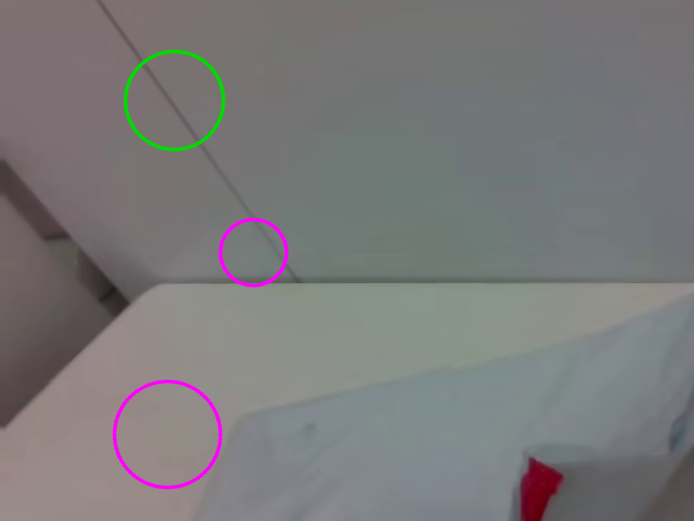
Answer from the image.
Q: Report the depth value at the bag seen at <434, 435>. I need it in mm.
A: 354
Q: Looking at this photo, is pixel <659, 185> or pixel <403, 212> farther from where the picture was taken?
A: pixel <403, 212>
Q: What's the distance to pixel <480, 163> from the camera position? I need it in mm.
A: 372
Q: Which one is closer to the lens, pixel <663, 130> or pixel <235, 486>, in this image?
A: pixel <663, 130>
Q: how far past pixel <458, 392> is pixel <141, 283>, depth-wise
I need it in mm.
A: 490
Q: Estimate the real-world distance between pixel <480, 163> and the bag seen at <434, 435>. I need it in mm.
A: 153
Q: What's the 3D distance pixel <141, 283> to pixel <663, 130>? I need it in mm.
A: 704
